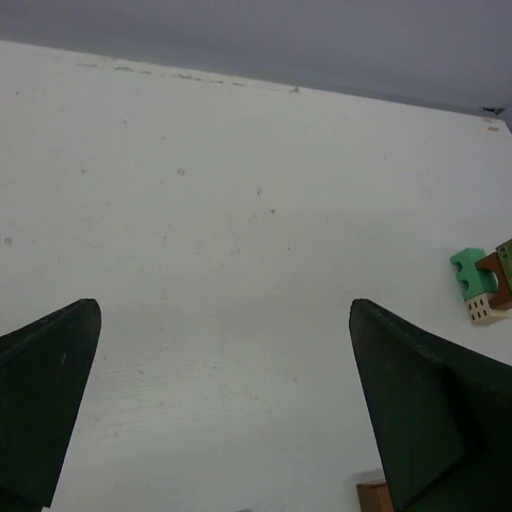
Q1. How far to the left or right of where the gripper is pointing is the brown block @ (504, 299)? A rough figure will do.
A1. Looks like 0.31 metres right.

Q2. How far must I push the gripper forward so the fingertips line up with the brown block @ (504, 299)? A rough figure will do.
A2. The brown block @ (504, 299): 0.20 metres.

